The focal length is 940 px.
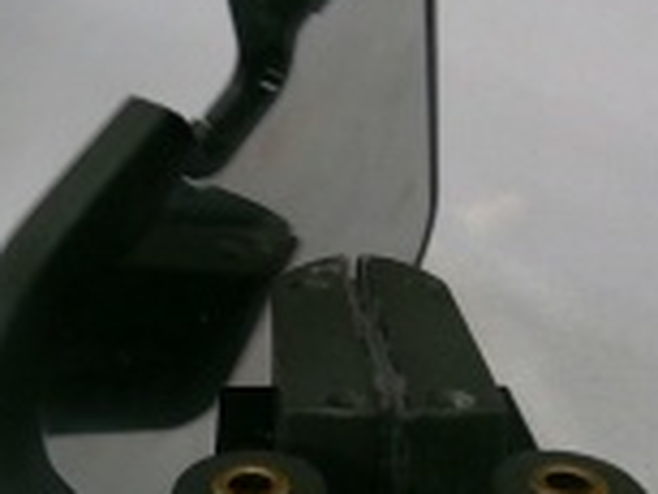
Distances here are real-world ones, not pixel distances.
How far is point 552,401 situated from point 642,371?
0.072 feet

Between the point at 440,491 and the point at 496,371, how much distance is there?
0.512 feet

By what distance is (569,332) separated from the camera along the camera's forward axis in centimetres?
23.4

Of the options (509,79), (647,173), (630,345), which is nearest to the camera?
(630,345)

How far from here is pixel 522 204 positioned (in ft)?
0.868

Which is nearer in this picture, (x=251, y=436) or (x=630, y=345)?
(x=251, y=436)

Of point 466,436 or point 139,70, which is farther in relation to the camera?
point 139,70

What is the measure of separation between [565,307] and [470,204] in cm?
4.5

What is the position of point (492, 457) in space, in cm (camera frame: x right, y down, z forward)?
(1.4, 1.8, 8.0)

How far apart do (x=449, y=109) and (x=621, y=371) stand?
10.8 centimetres

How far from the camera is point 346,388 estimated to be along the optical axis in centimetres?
8.4

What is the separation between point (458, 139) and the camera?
28.7 cm

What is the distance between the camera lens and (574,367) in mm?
228

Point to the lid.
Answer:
[230, 247]

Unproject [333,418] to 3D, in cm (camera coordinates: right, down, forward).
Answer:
(0.0, 1.5, 8.0)

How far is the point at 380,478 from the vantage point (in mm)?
80

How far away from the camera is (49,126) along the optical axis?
1.143ft

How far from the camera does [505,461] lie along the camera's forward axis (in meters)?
0.077
